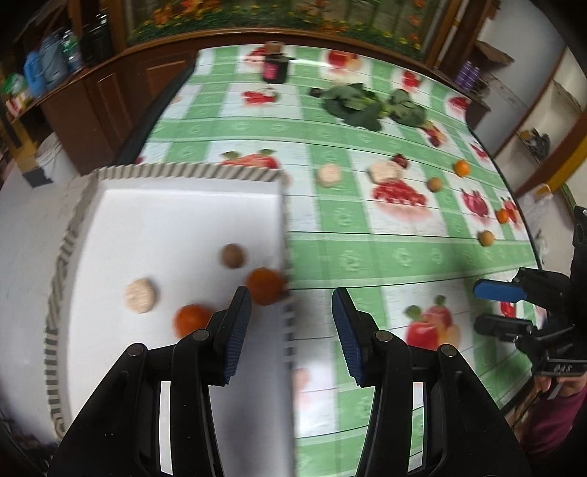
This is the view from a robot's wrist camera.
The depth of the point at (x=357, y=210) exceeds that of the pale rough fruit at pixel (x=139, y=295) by 0.10 m.
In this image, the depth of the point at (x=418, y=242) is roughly 0.25 m.
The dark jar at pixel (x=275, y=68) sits 0.35 m from the camera.
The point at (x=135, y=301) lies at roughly 0.15 m from the camera.
